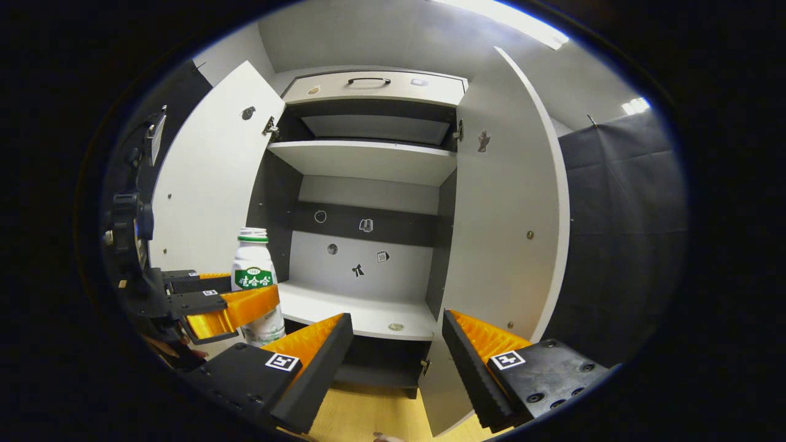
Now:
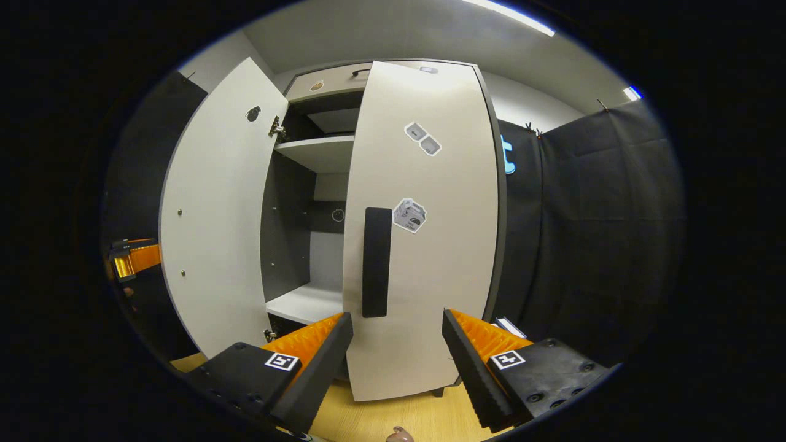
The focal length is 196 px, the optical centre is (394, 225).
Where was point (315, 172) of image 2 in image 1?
[302, 173]
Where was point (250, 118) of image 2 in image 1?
[245, 116]
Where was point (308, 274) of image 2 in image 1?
[287, 271]
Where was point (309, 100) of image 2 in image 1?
[305, 104]
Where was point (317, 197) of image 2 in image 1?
[302, 198]
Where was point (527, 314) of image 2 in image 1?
hidden
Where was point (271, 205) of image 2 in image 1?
[258, 201]
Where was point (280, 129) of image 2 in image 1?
[274, 129]
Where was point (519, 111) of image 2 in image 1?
hidden
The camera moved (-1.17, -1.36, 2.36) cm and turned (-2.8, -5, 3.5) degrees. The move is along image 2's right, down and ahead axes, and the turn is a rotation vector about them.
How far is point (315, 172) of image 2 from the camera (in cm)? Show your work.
Same point in image 1: (302, 173)
Lens distortion: too large to triangulate
Estimated depth: about 62.3 cm
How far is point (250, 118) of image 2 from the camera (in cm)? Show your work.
Same point in image 1: (245, 116)
Lens distortion: too large to triangulate
Estimated depth: about 26.5 cm
